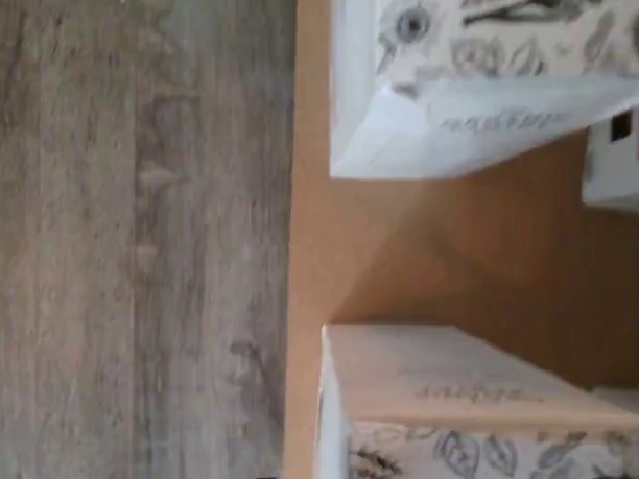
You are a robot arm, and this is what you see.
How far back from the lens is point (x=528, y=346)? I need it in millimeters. The depth is 314 millimeters.
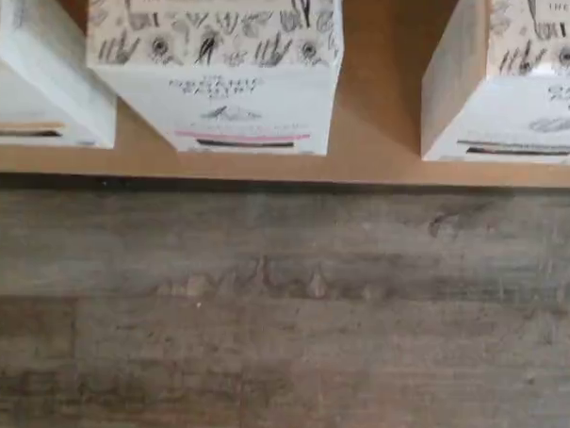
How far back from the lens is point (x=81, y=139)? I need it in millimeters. The depth is 440 millimeters.
